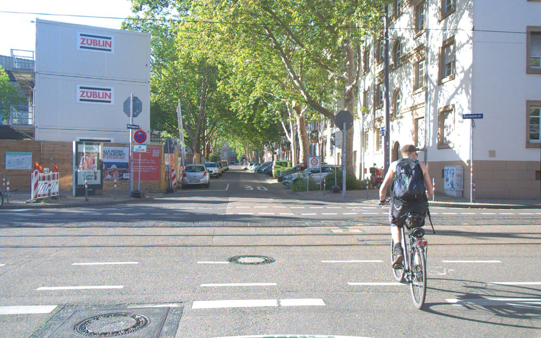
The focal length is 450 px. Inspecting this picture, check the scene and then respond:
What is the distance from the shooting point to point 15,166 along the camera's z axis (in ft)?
76.2

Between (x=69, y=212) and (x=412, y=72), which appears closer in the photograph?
(x=69, y=212)

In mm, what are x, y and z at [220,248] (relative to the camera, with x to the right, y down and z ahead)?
(-1018, 1476, 8526)

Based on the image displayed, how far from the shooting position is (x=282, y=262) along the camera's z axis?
7.20 metres

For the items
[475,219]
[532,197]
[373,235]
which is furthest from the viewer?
[532,197]

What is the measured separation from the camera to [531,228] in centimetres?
1138

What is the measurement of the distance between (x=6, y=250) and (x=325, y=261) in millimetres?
5718

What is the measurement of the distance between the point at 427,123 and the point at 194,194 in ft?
43.2

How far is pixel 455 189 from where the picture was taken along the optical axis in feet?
69.4

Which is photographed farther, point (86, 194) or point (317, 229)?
point (86, 194)

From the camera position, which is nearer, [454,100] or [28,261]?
[28,261]

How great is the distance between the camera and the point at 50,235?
9.99 m

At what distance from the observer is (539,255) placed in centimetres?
802

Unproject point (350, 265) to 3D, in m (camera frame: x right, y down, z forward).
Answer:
(1.17, 1.46, 6.99)

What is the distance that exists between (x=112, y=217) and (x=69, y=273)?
749 centimetres

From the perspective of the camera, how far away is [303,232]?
1067cm

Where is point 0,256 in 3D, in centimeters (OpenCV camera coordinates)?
(-464, 145, 768)

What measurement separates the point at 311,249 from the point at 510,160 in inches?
622

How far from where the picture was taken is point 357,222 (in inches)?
501

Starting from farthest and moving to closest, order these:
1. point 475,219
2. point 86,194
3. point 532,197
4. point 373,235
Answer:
point 532,197 → point 86,194 → point 475,219 → point 373,235

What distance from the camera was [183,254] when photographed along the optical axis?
25.3ft

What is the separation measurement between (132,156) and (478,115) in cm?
1514

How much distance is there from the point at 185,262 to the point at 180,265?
0.23 metres
